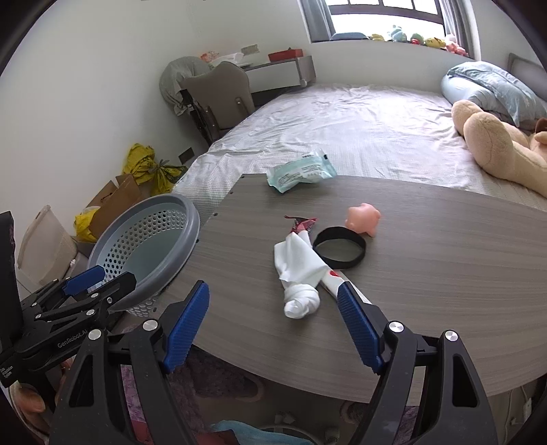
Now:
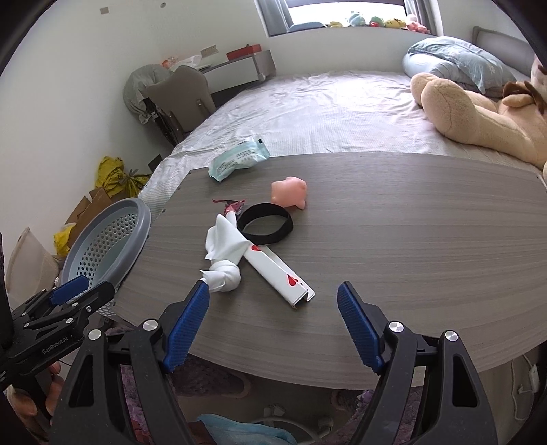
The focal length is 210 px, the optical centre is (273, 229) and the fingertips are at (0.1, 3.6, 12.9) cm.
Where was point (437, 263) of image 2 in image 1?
[480, 299]
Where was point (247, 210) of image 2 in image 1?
[322, 232]
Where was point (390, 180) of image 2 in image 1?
[446, 216]
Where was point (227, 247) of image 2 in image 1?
[307, 270]
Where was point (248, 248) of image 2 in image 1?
[326, 273]
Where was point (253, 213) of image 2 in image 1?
[325, 234]
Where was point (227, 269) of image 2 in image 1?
[309, 294]
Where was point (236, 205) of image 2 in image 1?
[306, 224]
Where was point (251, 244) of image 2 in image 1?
[329, 269]
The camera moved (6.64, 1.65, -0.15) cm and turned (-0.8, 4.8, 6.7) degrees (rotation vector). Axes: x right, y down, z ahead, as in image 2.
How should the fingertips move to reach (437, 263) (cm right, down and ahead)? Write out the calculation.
Same point in image 1: (480, 299)
Lens distortion: too large to triangulate
Estimated depth: about 15.7 cm
Right of the camera: about 15.9 cm
Down from the camera: about 3.3 cm
From the fingertips = (right, down, depth) - fingertips = (15.9, 3.3, 15.7) - (0.1, 3.6, 12.9) = (15.8, -0.3, 2.8) cm
Between the fingers? no
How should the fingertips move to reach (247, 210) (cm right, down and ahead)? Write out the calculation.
Same point in image 1: (322, 232)
Lens distortion: small
With the camera's turn undone = (322, 232) rotated by (0.8, -4.8, -6.7) degrees = (304, 224)
Shift in x = 304 - 247 = 57 px
Pixels from centre = 304 - 273 = 31 px
Depth = (focal length * move right - pixels from centre * move ahead) / shift = (210 * 6.64 - 31 * (-0.15)) / 57 = (1394.4 - (-4.65)) / 57 = 1399.05 / 57 = 24.5 cm
Right of the camera = (x - centre x) * depth / focal length = (247 - 273) * 24.5 / 210 = -3.0 cm
Down from the camera = (y - centre y) * depth / focal length = (210 - 229) * 24.5 / 210 = -2.2 cm
From the fingertips = (right, down, depth) - fingertips = (-3.0, -2.2, 24.5) - (0.1, 3.6, 12.9) = (-3.1, -5.8, 11.6) cm
Between the fingers? no
